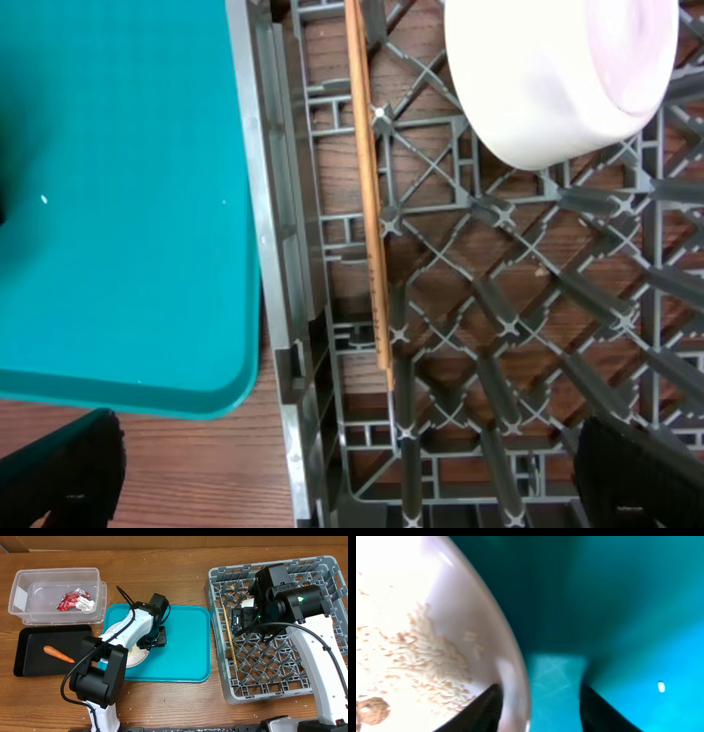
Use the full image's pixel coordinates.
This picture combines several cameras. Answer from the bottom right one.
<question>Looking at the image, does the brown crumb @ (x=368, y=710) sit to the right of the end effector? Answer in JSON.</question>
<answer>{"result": false}</answer>
